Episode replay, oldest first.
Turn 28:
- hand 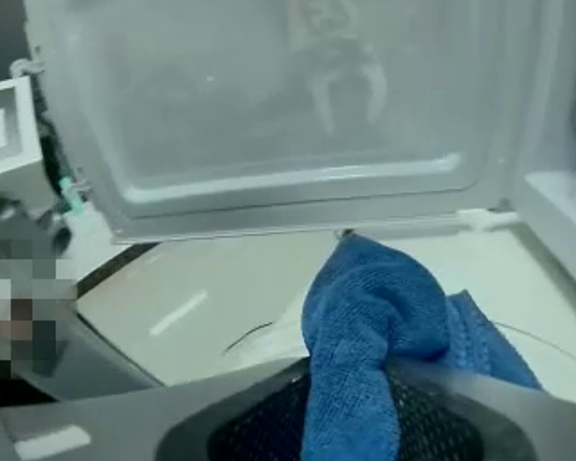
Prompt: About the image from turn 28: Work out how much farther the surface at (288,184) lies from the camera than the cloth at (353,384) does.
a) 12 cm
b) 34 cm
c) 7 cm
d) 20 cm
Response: a

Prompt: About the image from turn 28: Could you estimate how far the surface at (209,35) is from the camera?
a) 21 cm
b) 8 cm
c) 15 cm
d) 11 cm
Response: c

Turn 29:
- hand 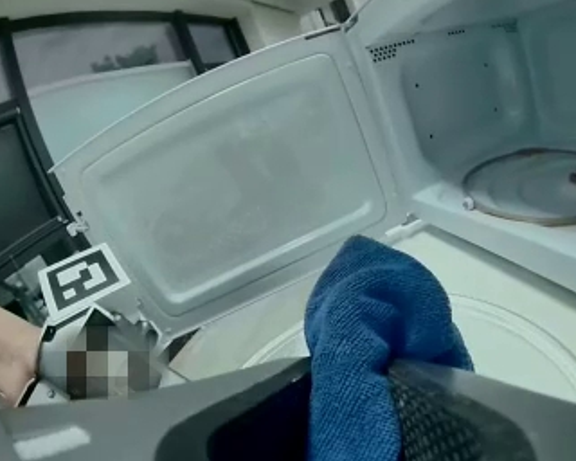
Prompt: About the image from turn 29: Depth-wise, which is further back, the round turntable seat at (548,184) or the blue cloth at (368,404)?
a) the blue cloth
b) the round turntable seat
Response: b

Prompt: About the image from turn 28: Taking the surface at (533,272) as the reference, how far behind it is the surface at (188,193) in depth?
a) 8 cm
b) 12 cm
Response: a

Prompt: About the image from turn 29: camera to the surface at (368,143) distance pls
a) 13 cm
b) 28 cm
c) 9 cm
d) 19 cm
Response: b

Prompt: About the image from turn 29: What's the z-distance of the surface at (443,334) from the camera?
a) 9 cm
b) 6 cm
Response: a

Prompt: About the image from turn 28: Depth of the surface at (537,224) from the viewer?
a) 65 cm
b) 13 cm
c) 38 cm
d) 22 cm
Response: b

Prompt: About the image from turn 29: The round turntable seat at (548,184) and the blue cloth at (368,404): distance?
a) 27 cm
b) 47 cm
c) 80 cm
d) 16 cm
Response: a

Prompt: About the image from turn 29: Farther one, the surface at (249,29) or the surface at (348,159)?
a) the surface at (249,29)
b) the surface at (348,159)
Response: a

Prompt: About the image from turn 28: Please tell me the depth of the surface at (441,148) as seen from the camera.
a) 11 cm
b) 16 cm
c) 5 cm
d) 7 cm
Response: b

